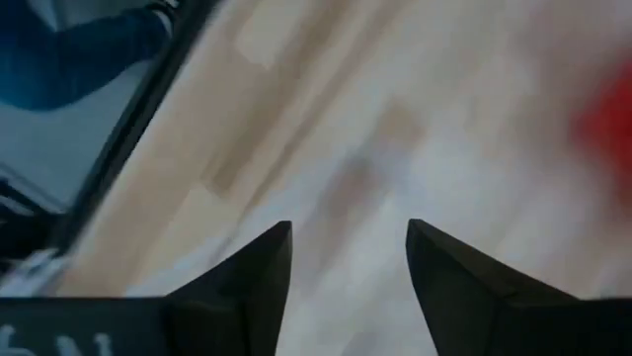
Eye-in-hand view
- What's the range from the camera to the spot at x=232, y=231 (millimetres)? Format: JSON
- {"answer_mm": 259}
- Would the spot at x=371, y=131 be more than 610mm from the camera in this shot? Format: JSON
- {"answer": false}
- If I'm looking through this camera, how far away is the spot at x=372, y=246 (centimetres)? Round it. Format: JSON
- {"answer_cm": 26}
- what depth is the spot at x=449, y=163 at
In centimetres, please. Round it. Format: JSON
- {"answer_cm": 25}
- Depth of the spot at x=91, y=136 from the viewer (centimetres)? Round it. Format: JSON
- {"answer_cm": 25}
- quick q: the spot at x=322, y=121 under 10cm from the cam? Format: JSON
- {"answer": false}
